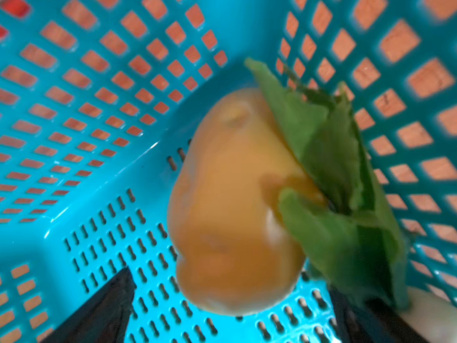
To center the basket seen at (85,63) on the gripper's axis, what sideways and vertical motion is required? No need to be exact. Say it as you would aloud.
Six centimetres to the left, then eight centimetres up
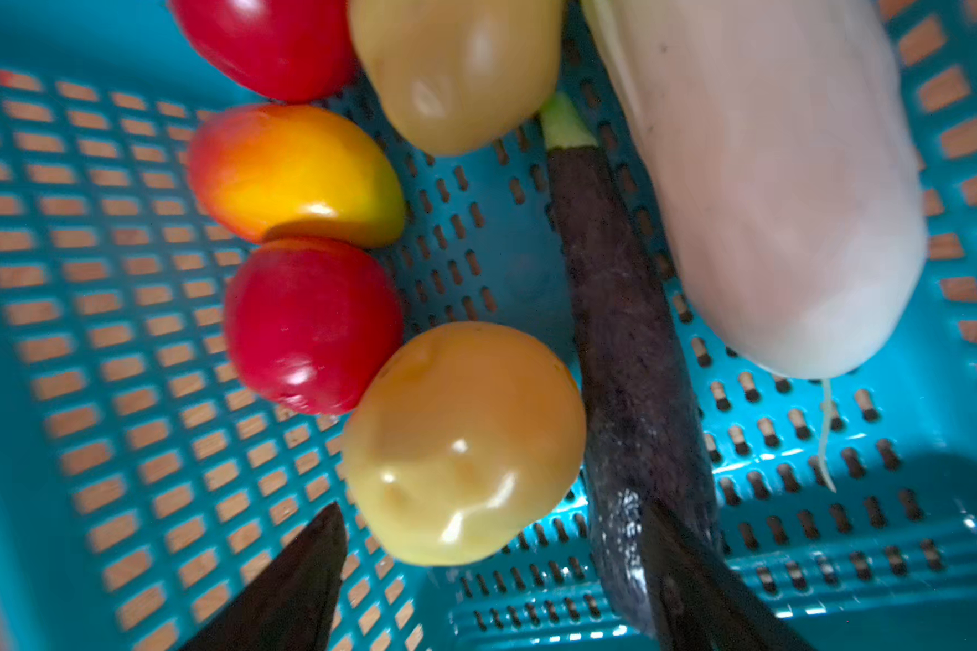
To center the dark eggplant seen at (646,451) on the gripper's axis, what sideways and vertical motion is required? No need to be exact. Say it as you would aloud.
Four centimetres to the right, then one centimetre up
